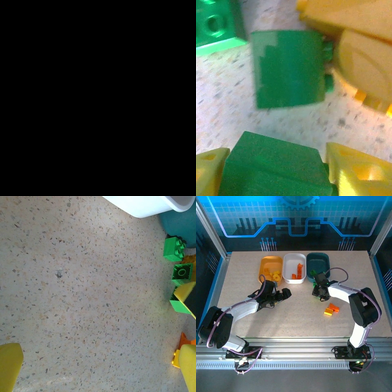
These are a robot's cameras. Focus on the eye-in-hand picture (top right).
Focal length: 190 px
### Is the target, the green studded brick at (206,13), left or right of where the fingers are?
Left

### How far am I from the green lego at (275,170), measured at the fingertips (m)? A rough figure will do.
About 0.02 m

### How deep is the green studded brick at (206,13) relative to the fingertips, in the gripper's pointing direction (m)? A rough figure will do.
About 0.03 m

